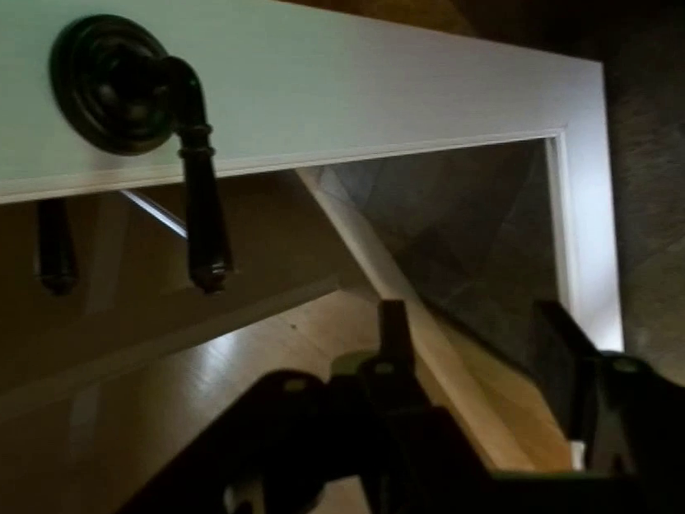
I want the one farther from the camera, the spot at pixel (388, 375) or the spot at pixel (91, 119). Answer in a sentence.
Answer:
The more distant is the spot at pixel (91, 119).
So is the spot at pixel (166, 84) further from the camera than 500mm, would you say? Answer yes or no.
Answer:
no
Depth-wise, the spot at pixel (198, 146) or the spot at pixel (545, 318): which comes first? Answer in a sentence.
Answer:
It looks like the spot at pixel (545, 318) is nearer.
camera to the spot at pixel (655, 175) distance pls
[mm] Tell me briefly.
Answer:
Close to 992mm.
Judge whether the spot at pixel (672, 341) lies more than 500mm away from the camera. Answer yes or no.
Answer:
yes
